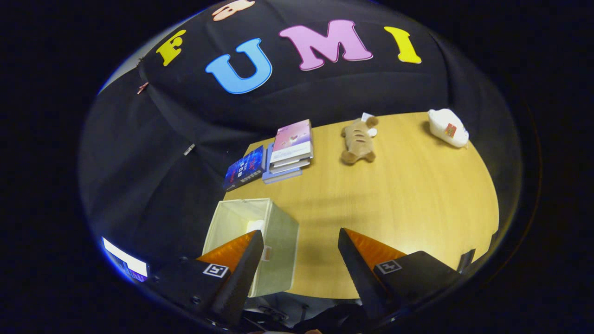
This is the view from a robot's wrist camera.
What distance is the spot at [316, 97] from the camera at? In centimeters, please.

69.7 cm

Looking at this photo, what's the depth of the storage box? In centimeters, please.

32.3 cm

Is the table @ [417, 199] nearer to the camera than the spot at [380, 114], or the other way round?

the table @ [417, 199]

